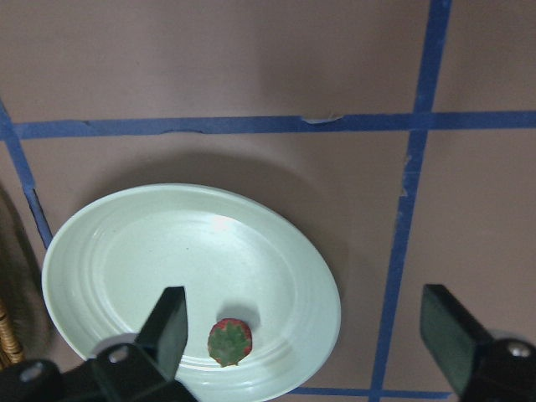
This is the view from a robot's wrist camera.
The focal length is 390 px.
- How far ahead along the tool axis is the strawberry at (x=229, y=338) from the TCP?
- Roughly 9.4 centimeters.
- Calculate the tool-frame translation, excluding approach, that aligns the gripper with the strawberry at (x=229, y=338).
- Left: 4.4 centimeters and down: 7.8 centimeters.
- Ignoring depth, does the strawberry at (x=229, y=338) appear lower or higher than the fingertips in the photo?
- Lower.
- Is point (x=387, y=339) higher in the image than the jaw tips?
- No.
